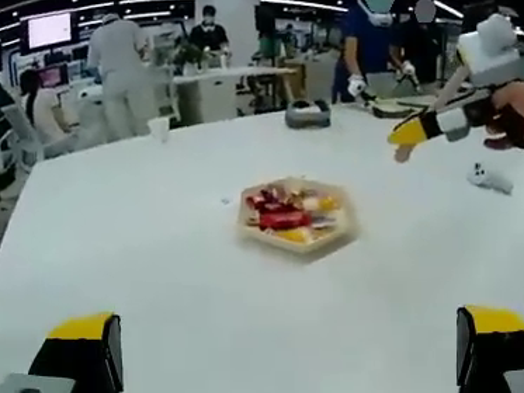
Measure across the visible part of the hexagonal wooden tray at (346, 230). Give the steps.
Actual size ≈ 20.4 cm
Edges: (239, 206), (356, 226)
Apparent size = √((356 - 239)² + (226 - 206)²) = 119 px
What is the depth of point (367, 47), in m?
1.62
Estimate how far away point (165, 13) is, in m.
5.10
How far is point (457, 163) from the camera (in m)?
0.77
